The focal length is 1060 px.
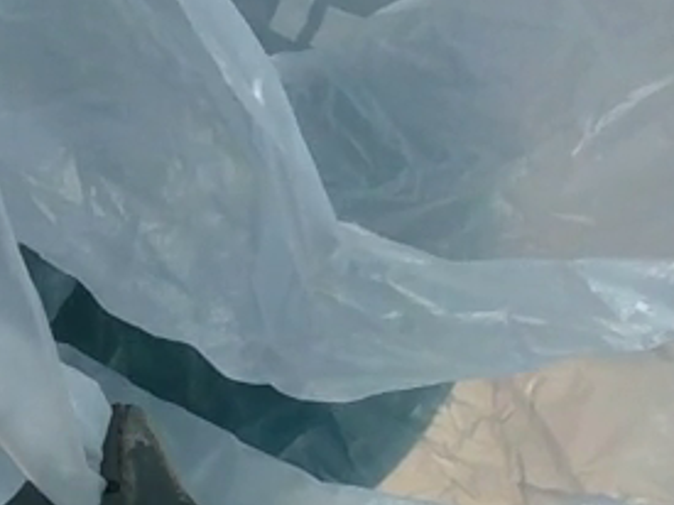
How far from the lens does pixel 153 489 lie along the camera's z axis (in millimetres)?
106

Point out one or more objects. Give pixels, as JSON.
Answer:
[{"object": "bag", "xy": [273, 148]}]

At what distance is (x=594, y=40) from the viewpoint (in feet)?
0.773

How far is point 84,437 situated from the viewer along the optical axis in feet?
0.393

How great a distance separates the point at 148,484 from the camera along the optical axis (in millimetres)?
107

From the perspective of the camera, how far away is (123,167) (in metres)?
0.180

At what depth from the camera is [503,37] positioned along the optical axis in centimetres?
23.8
